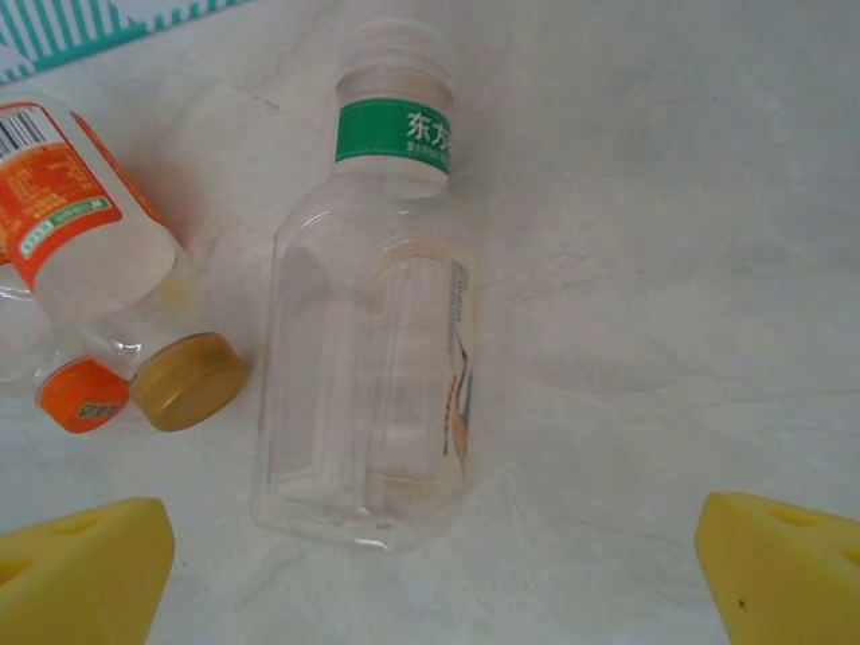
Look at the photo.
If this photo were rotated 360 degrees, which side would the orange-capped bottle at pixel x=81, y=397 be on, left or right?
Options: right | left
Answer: left
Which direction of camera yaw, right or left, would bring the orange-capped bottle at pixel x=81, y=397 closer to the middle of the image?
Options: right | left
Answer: left
